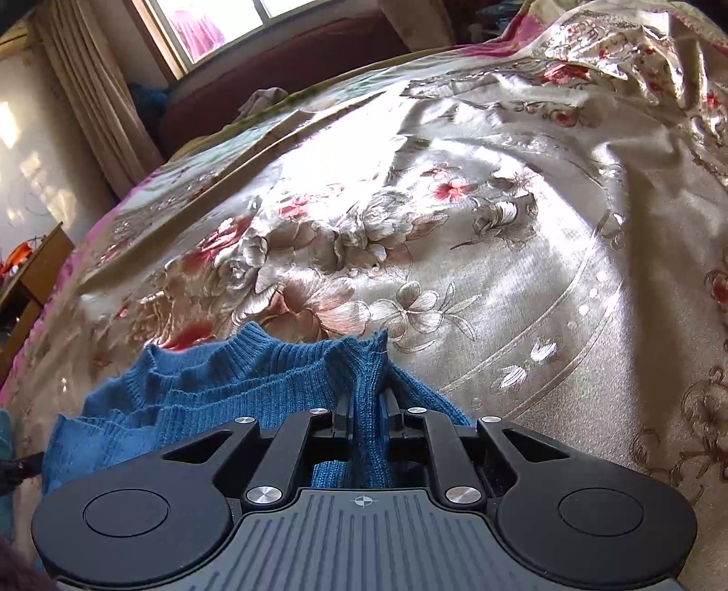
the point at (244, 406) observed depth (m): 0.161
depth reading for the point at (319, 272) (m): 0.259
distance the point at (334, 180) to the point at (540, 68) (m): 0.431
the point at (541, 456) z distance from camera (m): 0.069
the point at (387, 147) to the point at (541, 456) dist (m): 0.373
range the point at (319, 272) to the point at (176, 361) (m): 0.133
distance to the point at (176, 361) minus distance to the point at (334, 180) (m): -0.119
